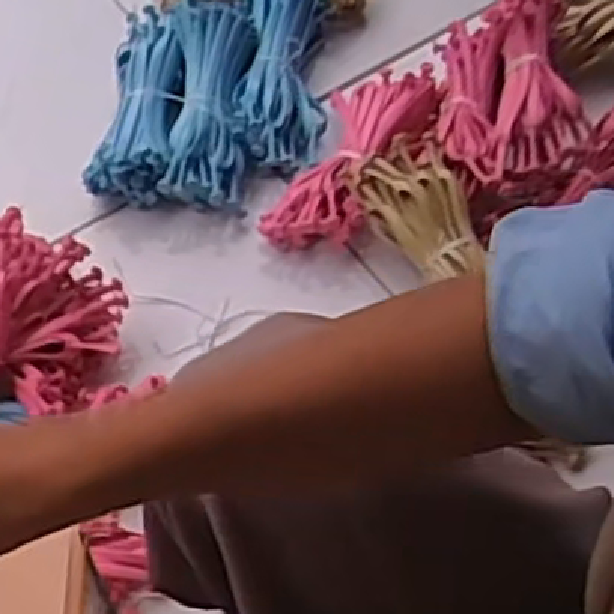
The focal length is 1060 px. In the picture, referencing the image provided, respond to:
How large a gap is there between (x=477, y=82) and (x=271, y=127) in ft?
0.597

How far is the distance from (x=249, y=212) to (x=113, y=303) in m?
0.184

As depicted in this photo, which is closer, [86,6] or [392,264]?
[392,264]

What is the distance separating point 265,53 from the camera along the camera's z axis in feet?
3.243

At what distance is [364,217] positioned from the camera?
0.890 m

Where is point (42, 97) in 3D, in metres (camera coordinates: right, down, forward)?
(-0.282, -0.223, 1.127)

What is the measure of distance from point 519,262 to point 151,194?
0.588m

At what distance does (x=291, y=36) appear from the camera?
995 millimetres

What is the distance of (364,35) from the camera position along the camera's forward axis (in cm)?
109.3

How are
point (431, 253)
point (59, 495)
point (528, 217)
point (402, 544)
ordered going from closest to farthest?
point (59, 495) < point (528, 217) < point (402, 544) < point (431, 253)

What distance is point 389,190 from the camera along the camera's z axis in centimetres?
88.0

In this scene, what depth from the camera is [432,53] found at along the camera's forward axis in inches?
39.36

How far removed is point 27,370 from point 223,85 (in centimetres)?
31.9

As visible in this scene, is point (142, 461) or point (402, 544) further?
point (402, 544)

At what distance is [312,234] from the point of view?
0.900 meters

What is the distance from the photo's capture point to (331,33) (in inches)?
41.93

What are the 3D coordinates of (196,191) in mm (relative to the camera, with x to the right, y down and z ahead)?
(-96, -99, 921)

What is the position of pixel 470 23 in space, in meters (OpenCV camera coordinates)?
(0.149, -0.262, 1.028)

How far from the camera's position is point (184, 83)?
1.001 metres

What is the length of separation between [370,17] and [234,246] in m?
0.284

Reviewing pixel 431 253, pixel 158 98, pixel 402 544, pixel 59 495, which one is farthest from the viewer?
pixel 158 98

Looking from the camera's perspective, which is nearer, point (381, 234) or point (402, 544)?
point (402, 544)
